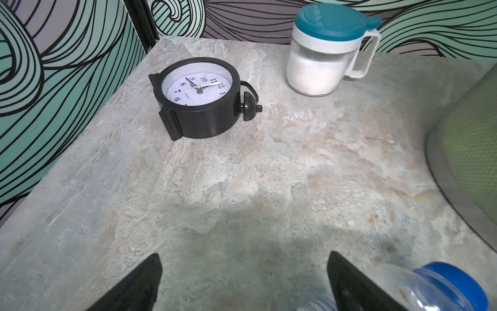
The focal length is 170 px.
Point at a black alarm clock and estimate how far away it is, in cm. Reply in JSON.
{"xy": [197, 85], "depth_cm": 22.5}
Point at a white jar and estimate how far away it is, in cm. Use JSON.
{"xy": [332, 28], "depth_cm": 19.6}
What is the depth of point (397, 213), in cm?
16.7
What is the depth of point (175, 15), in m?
0.36
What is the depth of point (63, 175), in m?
0.19
